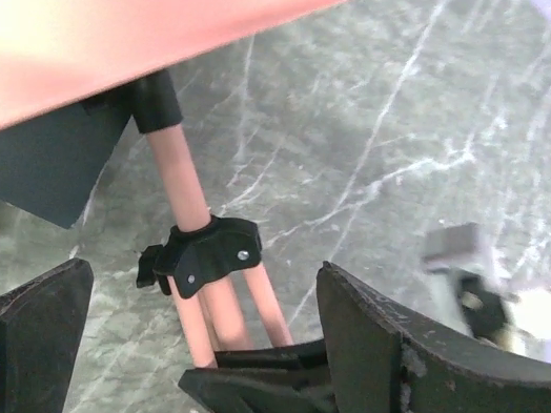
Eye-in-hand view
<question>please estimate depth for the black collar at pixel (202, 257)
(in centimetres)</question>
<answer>23.9 cm</answer>
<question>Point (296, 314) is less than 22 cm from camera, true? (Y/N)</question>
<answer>N</answer>
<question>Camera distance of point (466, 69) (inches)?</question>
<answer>18.8 in</answer>
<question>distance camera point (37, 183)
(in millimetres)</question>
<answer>208 mm</answer>
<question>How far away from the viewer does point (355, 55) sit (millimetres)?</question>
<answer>388 mm</answer>
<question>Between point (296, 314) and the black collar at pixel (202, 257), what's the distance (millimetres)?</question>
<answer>152 mm</answer>
